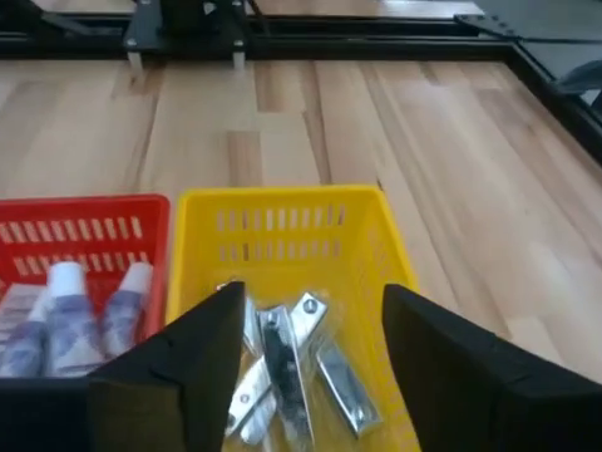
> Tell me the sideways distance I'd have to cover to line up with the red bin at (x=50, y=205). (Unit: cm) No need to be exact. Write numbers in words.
Thirteen centimetres to the left.
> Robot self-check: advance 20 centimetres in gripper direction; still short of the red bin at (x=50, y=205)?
Nope.
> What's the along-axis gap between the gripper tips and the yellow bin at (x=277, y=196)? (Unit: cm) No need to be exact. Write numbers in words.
Twelve centimetres.
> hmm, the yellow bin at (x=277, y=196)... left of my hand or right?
Left.
